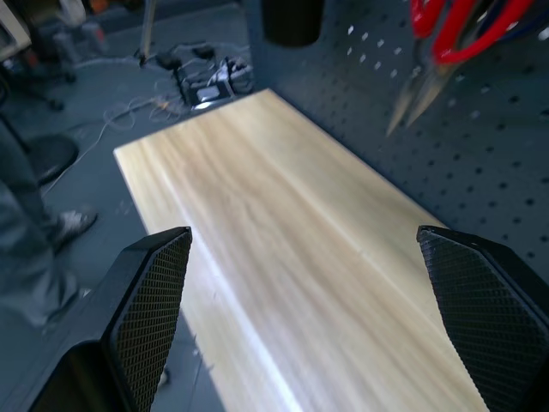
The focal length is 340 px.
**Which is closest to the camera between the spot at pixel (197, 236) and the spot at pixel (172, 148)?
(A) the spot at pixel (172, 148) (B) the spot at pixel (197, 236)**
(B)

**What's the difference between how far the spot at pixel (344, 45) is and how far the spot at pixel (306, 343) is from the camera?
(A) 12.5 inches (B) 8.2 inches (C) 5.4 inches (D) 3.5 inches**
(D)

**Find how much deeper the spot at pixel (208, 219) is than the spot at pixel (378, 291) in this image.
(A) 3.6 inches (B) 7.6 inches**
(A)

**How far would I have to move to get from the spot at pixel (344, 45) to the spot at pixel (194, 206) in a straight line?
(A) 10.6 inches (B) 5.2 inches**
(A)

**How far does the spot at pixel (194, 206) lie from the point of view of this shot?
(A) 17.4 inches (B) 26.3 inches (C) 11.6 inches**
(A)

